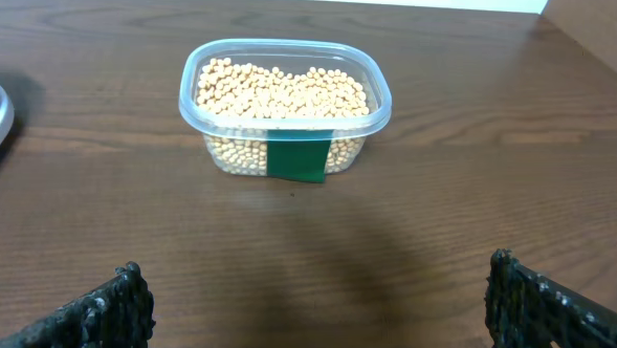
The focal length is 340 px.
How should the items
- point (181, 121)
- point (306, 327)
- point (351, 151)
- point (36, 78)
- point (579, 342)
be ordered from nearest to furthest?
point (579, 342)
point (306, 327)
point (351, 151)
point (181, 121)
point (36, 78)

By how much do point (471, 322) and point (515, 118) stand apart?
10.59 inches

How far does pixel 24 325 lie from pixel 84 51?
0.316 metres

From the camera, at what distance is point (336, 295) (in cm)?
22.9

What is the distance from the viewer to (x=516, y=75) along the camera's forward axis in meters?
0.463

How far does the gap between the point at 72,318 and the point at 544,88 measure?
0.542m

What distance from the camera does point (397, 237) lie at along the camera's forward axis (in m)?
0.265

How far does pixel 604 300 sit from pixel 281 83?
0.300 metres

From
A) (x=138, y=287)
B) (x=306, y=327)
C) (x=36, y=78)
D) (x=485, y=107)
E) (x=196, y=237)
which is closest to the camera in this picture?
(x=138, y=287)

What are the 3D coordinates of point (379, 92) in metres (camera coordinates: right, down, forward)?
(0.056, -0.064, 0.267)

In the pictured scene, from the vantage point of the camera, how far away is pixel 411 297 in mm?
233

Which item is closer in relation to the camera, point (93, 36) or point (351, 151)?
point (351, 151)

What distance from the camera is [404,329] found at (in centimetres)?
21.8

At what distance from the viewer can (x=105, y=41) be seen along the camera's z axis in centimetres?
41.3

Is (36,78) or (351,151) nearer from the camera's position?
(351,151)

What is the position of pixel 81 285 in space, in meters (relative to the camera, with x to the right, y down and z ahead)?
(-0.145, 0.071, 0.216)

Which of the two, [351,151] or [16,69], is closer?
[351,151]

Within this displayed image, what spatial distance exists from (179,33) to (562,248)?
18.87 inches

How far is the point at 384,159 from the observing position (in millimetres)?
322

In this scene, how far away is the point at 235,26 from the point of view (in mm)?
470

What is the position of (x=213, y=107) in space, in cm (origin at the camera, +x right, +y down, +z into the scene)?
(-7.1, -4.9, 25.2)

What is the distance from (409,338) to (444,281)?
0.052m

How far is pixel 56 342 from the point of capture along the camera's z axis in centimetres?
6.3
